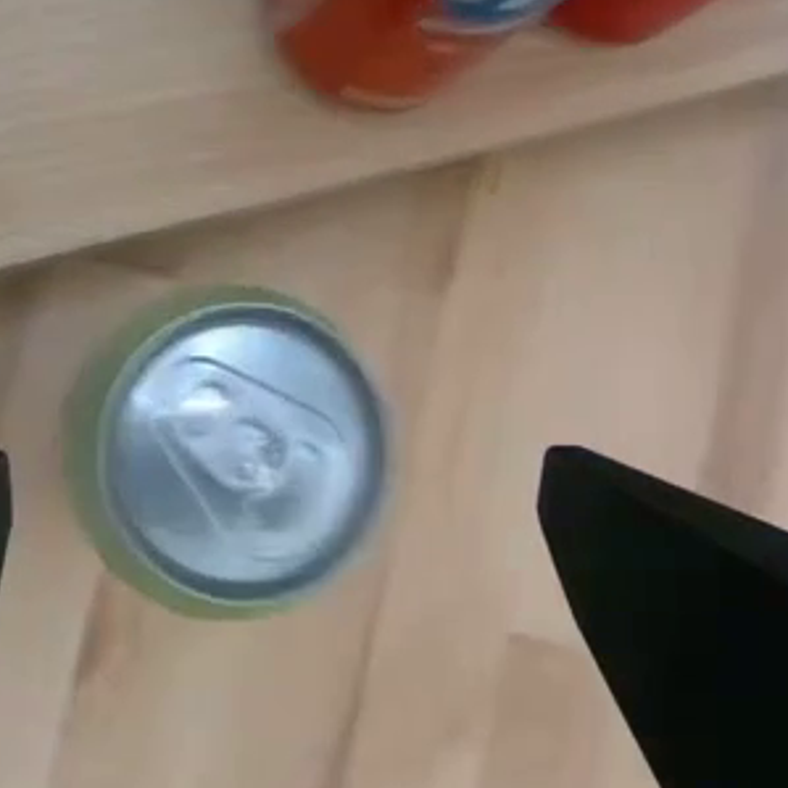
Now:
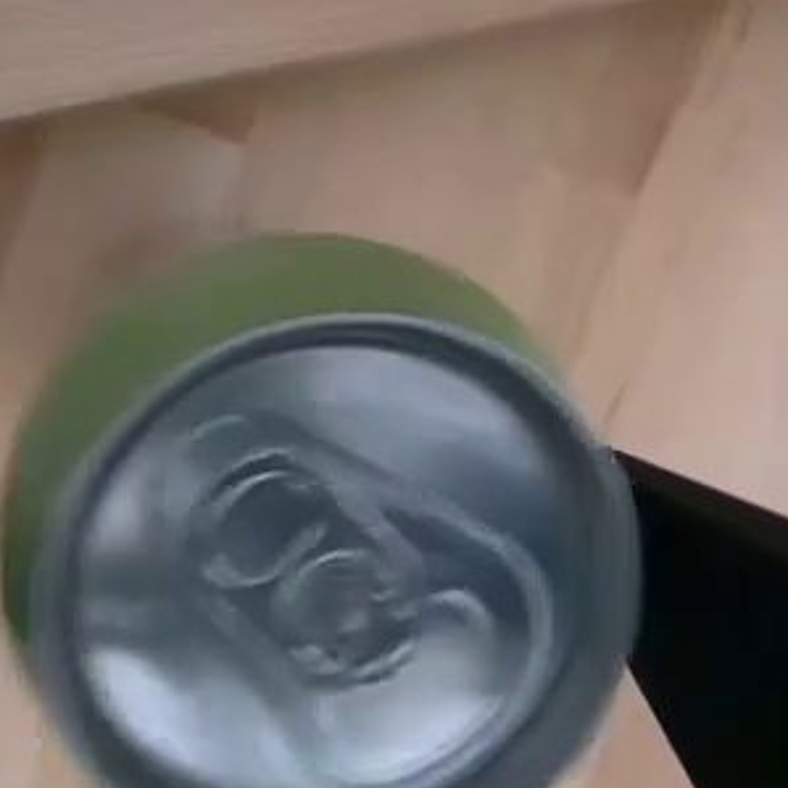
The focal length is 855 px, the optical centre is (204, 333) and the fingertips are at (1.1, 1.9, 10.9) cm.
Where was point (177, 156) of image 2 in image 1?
[132, 290]
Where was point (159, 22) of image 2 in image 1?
[122, 198]
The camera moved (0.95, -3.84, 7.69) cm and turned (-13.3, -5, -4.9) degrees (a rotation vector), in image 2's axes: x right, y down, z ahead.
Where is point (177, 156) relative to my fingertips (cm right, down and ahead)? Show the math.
Same point in image 1: (132, 290)
Lens distortion: small
With the camera's turn undone = (132, 290) rotated by (13.3, 5, 4.9) degrees = (218, 82)
Parallax in y = 82 - 156 = -74 px
Pixels from centre = 82 - 333 = -251 px
Depth = (focal length * move down - pixels from centre * move ahead) / parallax = (855 * (-3.84) - (-251) * 7.69) / (-74) = (-3283.2 - (-1930.19)) / (-74) = -1353.01 / (-74) = 18.3 cm
Right of the camera = (x - centre x) * depth / focal length = (177 - 204) * 18.3 / 855 = -0.6 cm
Down from the camera = (y - centre y) * depth / focal length = (156 - 333) * 18.3 / 855 = -3.8 cm
Offset = (right, down, depth) - fingertips = (-0.6, -3.8, 18.3) - (1.1, 1.9, 10.9) = (-1.7, -5.7, 7.4) cm
Would closing now pinch that exact spot? no
